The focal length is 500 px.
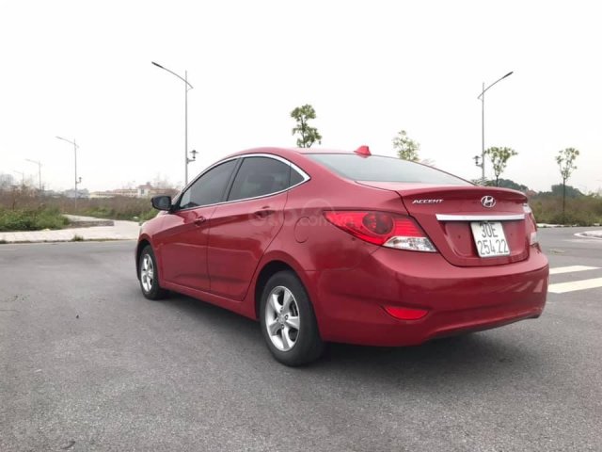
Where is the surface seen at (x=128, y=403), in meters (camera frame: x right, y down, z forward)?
(-0.99, 1.02, 2.86)

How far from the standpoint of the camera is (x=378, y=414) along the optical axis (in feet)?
8.88

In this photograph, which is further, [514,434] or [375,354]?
[375,354]

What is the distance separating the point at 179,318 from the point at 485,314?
3.04 metres

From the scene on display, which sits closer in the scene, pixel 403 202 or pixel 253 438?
pixel 253 438

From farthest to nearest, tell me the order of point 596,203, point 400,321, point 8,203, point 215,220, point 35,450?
point 596,203, point 8,203, point 215,220, point 400,321, point 35,450

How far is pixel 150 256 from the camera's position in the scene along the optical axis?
18.9ft

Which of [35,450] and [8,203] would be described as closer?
[35,450]

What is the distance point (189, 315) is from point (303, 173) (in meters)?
2.26

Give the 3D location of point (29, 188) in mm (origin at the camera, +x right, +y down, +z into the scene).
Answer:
(-12944, -1772, 23781)

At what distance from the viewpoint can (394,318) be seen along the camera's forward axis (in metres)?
2.87

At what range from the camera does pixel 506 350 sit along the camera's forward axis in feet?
12.6

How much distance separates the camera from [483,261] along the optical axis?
121 inches

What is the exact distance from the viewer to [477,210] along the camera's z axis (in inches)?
124

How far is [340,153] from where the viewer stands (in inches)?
160

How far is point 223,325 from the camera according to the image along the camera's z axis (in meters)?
4.68

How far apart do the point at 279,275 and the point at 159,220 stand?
256 centimetres

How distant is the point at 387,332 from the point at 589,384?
4.63 ft

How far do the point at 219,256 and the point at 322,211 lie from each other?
1354 mm

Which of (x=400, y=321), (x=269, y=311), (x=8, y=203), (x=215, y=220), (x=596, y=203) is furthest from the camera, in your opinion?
(x=596, y=203)

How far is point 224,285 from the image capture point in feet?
13.6

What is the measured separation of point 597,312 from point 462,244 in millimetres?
3228

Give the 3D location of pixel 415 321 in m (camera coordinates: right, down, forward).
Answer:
(0.65, 0.55, 2.85)
